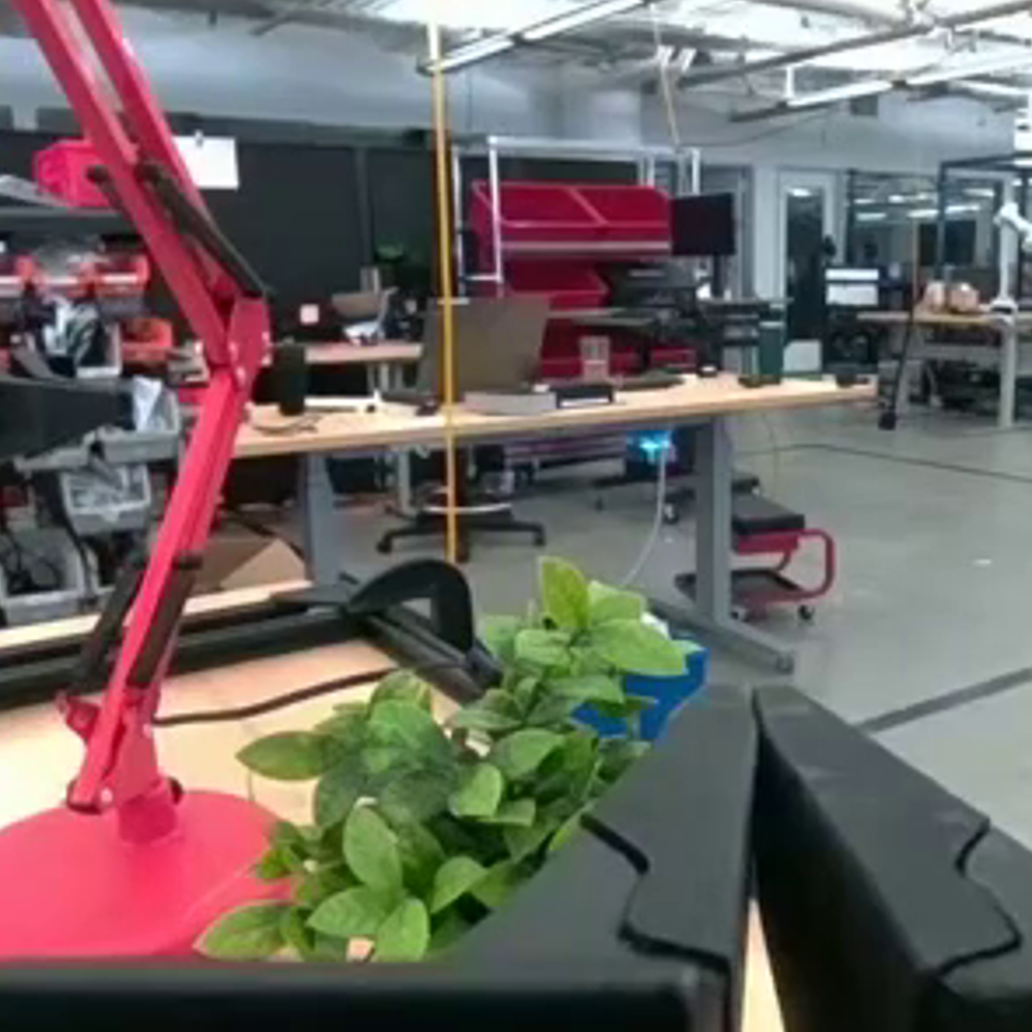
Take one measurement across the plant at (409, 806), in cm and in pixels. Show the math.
True span ≈ 14.9 cm
Endpoints: (204, 935), (673, 643)
Span in the image = √((673 − 204)² + (935 − 643)²) = 552 px
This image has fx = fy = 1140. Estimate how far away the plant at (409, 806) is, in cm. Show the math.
Distance from the camera = focal length × true span ÷ span in the image = 1140 × 14.9 ÷ 552 = 30.8 cm
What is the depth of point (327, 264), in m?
3.863
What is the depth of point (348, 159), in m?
3.988
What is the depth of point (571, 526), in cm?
413.6
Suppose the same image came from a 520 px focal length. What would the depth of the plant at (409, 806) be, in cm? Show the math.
Distance from the camera = focal length × true span ÷ span in the image = 520 × 14.9 ÷ 552 = 14.0 cm
